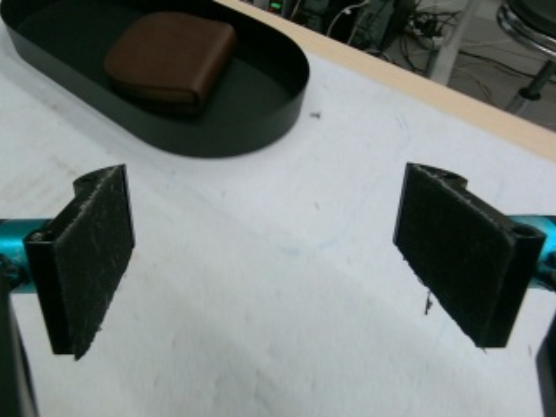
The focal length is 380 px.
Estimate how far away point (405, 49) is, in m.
1.68
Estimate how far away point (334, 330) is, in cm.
19.2
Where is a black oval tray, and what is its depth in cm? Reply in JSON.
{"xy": [249, 131], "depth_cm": 25.1}
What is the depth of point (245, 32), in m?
0.34
